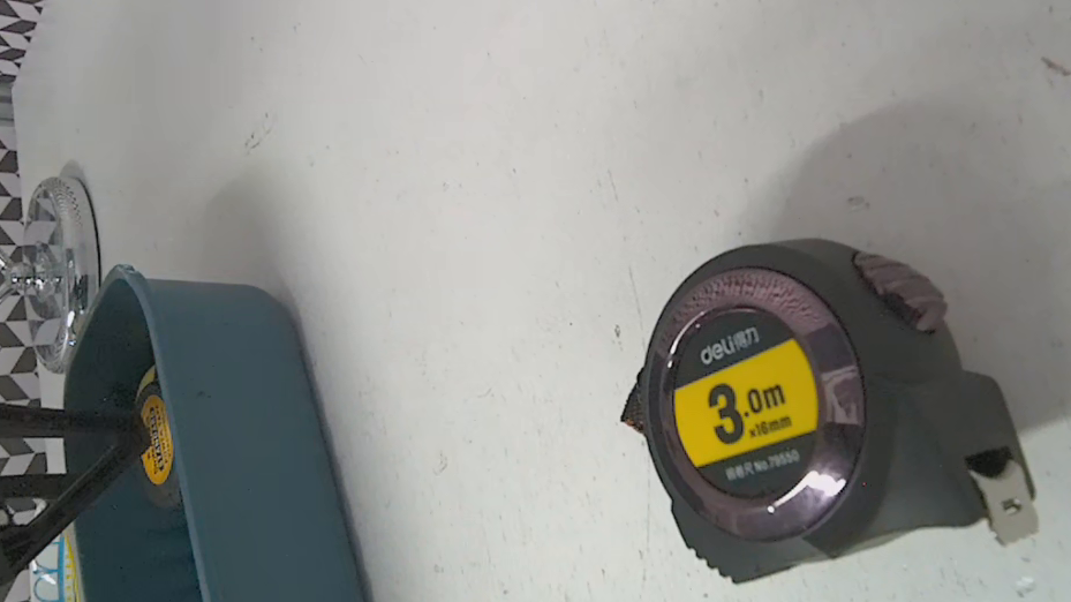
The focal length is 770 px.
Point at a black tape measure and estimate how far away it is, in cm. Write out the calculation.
Location: (828, 436)
Edges: (637, 429), (989, 378)
Size in the image = √((989 - 637)² + (429 - 378)²) = 356 px
Real size ≈ 6.3 cm
Distance = focal length × real size / size in the image = 770 × 6.3 / 356 = 13.6 cm
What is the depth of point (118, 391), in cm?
40.8
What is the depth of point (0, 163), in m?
0.762
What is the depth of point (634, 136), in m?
0.203
